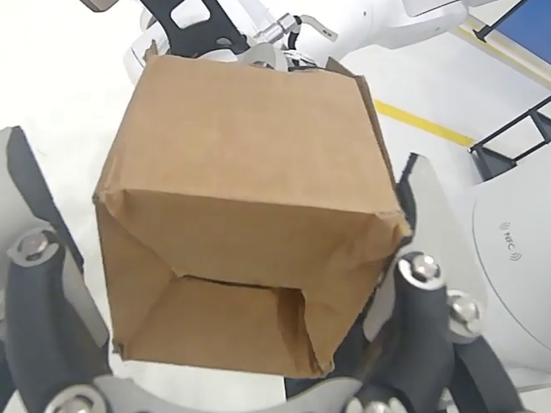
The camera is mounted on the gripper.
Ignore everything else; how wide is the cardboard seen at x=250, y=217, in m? About 0.074 m, judging by the image.
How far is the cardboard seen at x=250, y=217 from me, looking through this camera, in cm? Around 9.6 cm.
